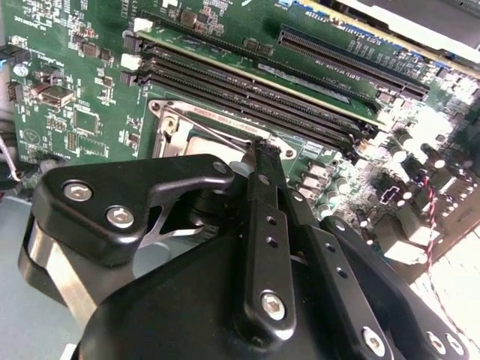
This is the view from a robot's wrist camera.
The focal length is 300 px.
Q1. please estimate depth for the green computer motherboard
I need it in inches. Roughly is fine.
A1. approx. 6 inches

